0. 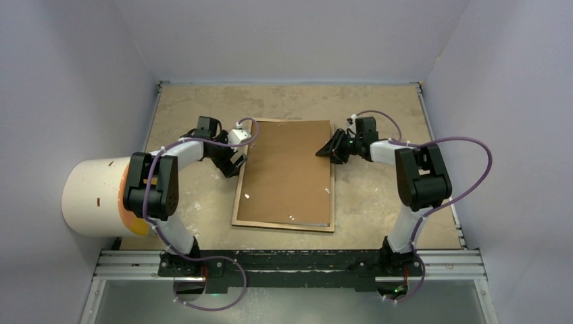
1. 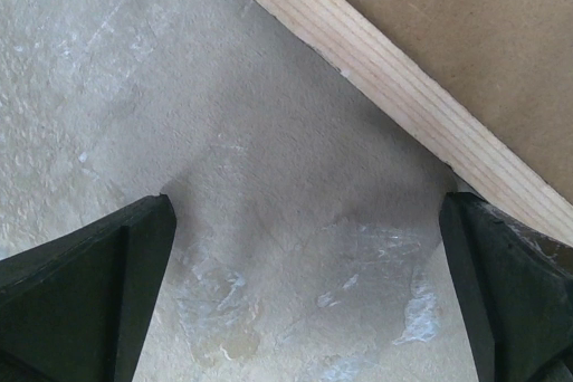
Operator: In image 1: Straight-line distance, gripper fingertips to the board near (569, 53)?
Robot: Approximately 8.6 centimetres
